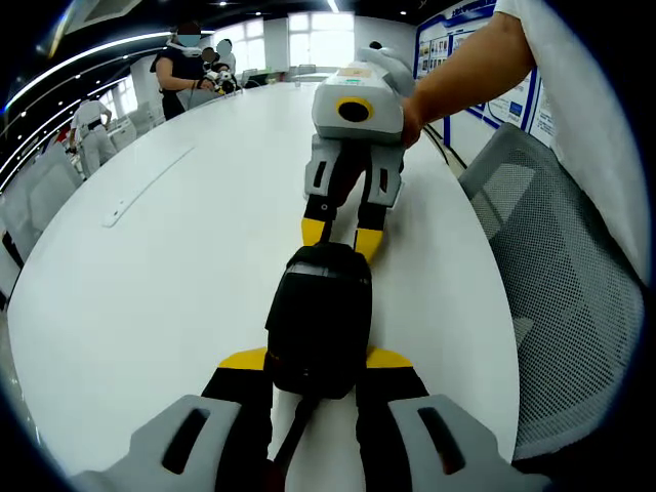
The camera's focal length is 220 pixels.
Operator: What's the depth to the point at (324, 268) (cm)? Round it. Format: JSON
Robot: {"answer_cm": 9}
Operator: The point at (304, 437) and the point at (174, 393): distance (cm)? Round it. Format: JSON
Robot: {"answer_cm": 11}
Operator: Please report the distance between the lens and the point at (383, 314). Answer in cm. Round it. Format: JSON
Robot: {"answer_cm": 17}
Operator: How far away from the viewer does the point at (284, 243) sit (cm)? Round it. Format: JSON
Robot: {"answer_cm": 22}
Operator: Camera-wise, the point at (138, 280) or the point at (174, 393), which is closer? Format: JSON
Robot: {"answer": "point at (174, 393)"}
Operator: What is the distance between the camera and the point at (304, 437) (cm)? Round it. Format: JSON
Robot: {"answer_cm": 11}
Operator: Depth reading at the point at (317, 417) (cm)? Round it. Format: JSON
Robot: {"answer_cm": 12}
